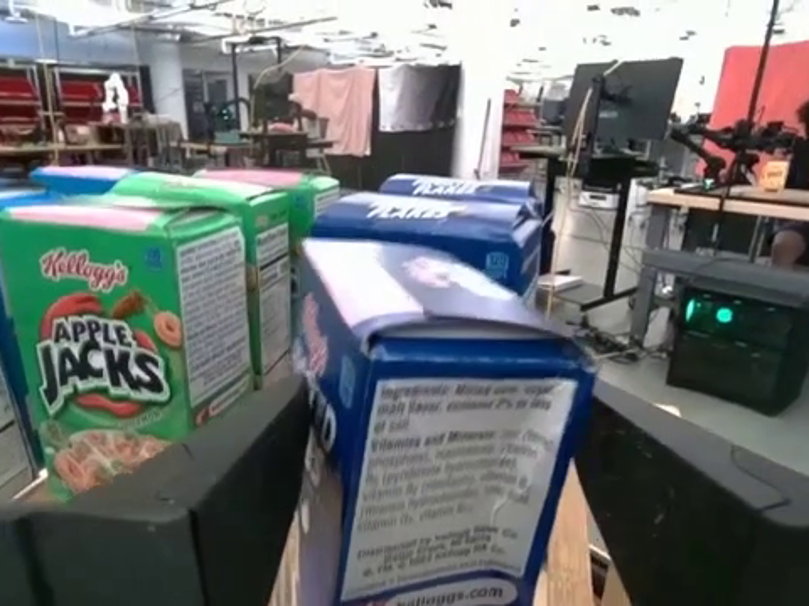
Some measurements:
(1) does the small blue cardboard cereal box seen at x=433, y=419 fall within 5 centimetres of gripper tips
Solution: Yes.
